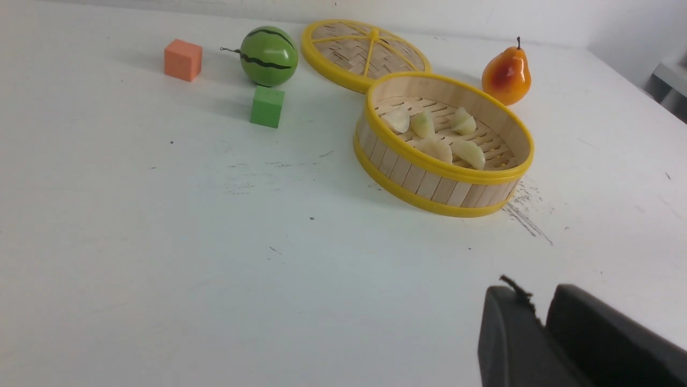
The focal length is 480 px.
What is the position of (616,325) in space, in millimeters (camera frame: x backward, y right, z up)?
(-93, 52, -24)

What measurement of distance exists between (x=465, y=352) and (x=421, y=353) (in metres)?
0.043

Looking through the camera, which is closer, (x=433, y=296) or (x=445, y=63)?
(x=433, y=296)

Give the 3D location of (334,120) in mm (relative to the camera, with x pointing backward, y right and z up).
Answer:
(-658, -17, 107)

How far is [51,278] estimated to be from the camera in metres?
0.384

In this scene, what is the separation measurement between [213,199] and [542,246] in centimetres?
38.0

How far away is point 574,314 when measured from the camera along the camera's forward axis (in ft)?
0.343

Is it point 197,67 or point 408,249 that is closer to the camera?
point 408,249

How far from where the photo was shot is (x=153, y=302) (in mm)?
391

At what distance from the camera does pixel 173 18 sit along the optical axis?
2.477 feet

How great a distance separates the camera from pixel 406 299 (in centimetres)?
45.9

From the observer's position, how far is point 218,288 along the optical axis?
0.415 metres

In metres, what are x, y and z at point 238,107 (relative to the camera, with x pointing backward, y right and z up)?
(-0.622, -0.138, 0.118)

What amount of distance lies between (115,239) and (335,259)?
19.8cm

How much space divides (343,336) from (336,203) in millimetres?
166

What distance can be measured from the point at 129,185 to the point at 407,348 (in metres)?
0.307

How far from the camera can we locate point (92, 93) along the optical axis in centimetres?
56.7

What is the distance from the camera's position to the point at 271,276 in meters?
0.439

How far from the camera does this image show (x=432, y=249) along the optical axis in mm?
520

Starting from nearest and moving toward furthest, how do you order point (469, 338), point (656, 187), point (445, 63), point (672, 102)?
point (469, 338) → point (656, 187) → point (445, 63) → point (672, 102)

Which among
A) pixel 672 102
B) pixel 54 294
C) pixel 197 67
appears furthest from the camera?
pixel 672 102

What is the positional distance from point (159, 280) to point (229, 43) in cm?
45.4

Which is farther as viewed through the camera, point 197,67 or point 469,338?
point 197,67
